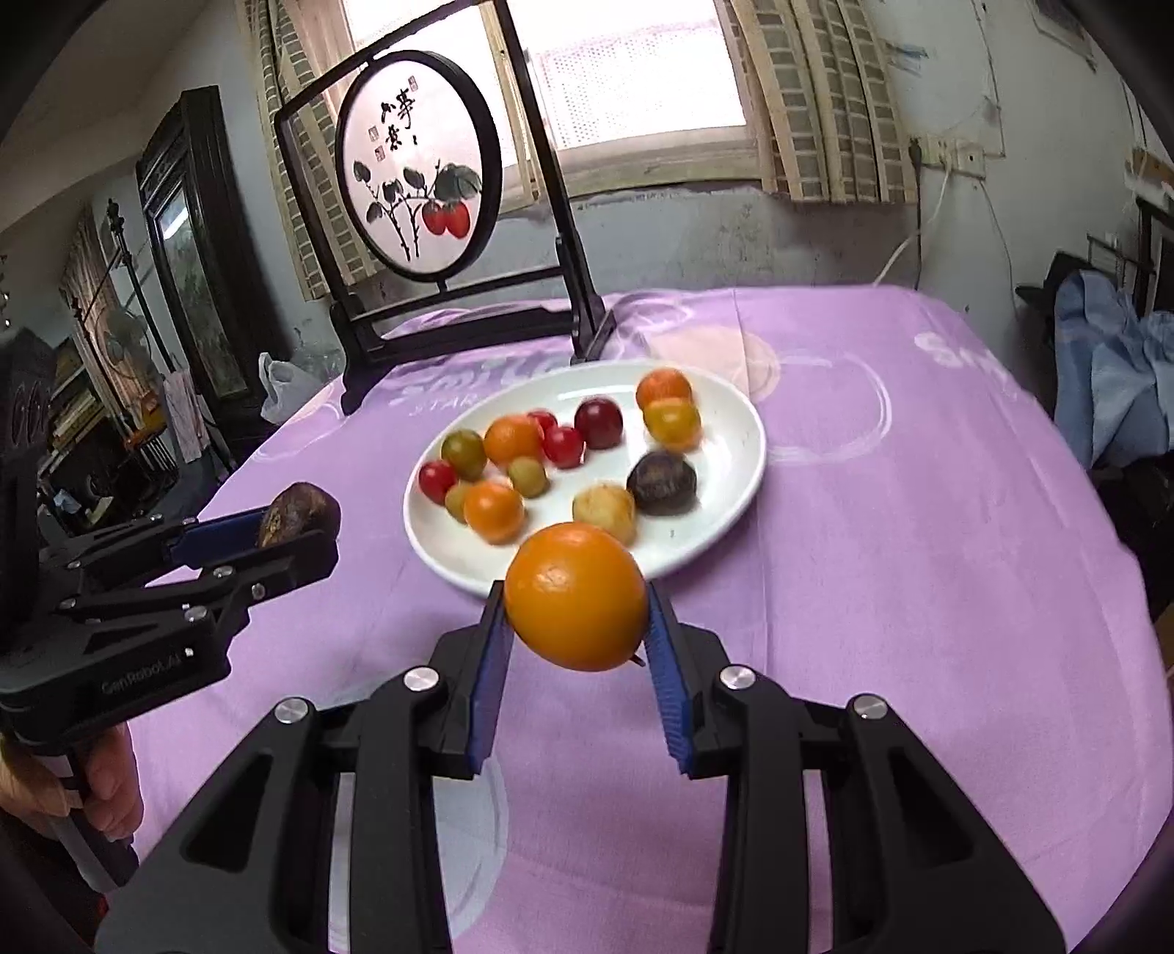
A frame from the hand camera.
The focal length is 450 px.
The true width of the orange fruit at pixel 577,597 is 4 cm.
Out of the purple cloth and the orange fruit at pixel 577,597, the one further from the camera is the purple cloth.
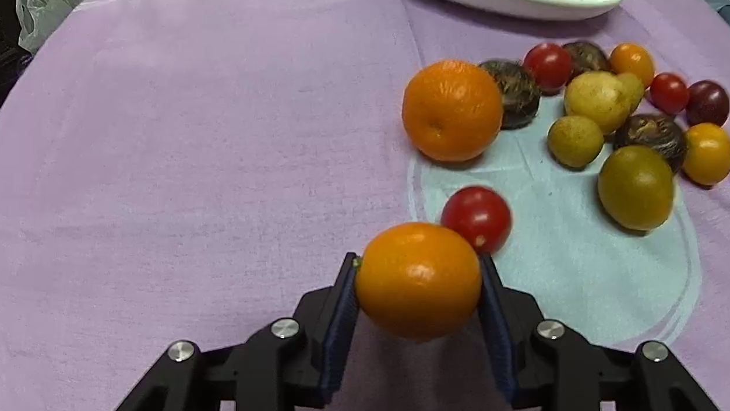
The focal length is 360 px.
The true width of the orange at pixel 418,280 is 4 cm.
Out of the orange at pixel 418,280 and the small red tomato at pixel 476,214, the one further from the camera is the small red tomato.
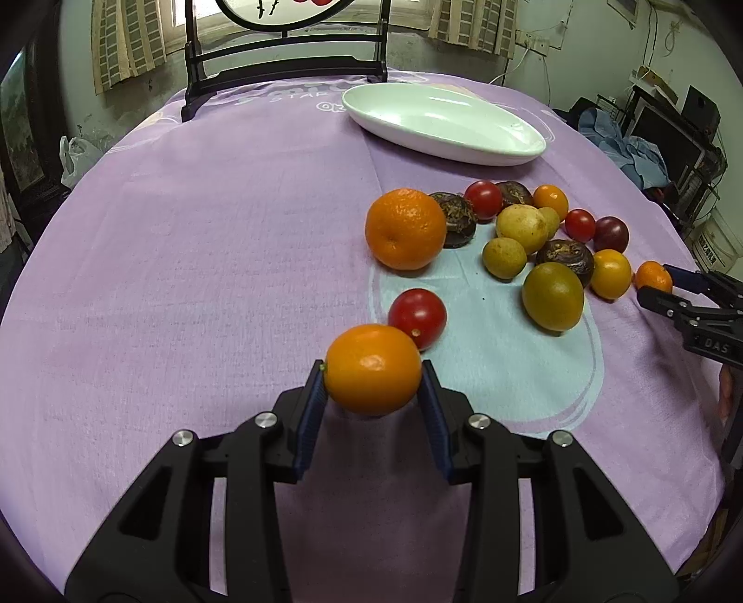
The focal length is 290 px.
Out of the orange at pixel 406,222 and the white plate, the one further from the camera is the white plate.
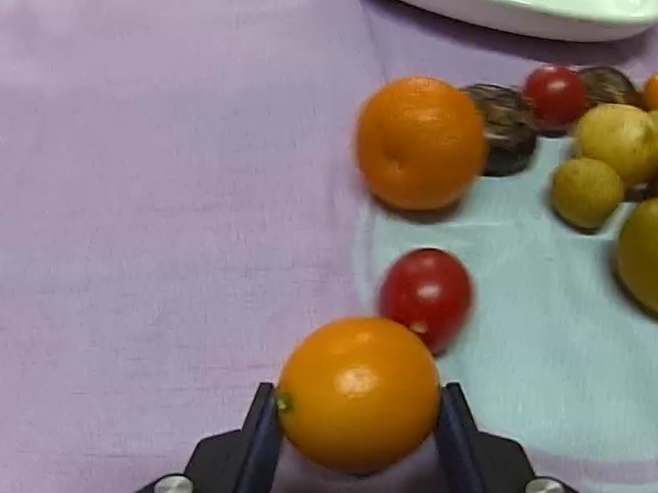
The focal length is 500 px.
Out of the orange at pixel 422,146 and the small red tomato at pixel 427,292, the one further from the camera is the orange.
